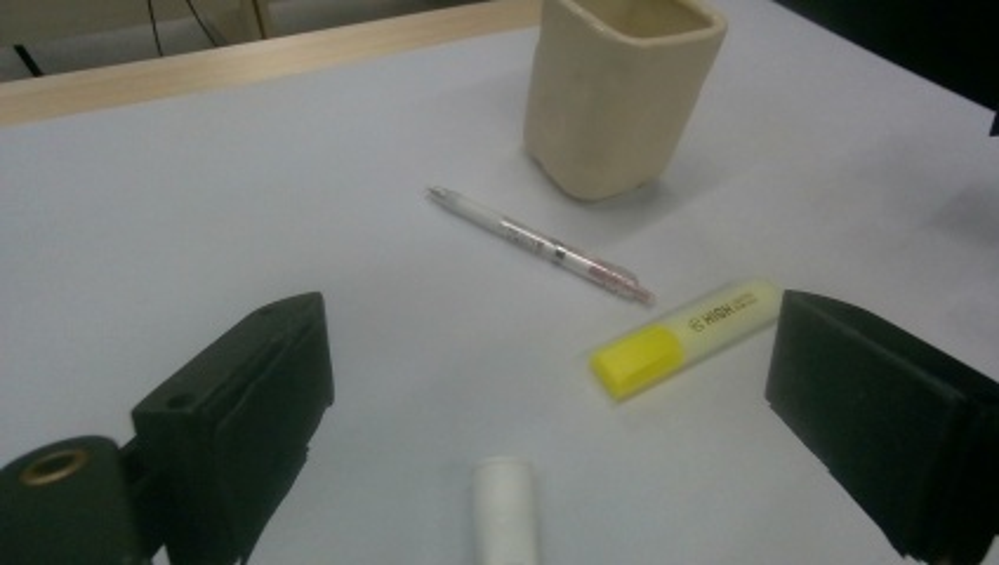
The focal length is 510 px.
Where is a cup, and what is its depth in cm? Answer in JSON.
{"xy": [625, 52], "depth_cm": 24.5}
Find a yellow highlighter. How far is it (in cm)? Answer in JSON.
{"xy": [722, 316], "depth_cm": 26.4}
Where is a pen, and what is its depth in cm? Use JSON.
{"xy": [594, 269], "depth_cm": 28.4}
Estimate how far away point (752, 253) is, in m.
0.317
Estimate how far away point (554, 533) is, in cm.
20.4
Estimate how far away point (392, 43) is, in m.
0.475
